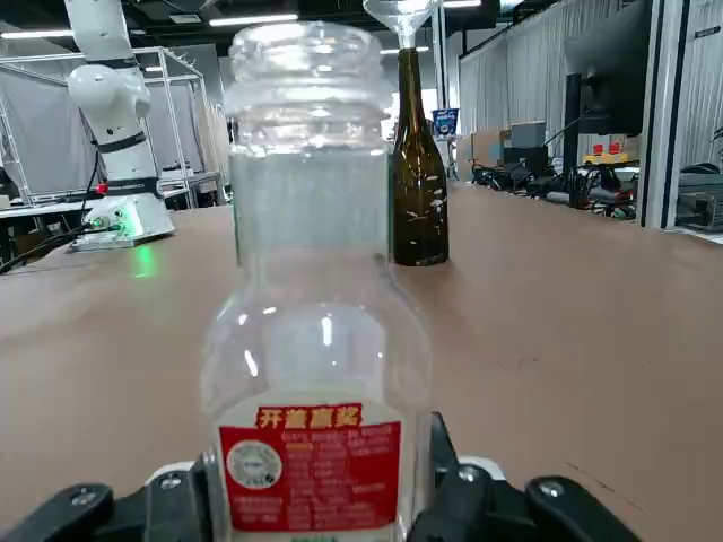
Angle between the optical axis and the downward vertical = 74 degrees
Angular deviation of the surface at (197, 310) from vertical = 90 degrees
